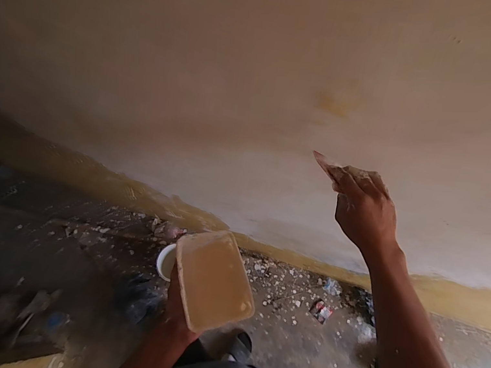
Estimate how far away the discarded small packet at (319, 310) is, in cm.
131.8
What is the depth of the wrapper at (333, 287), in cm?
135.4
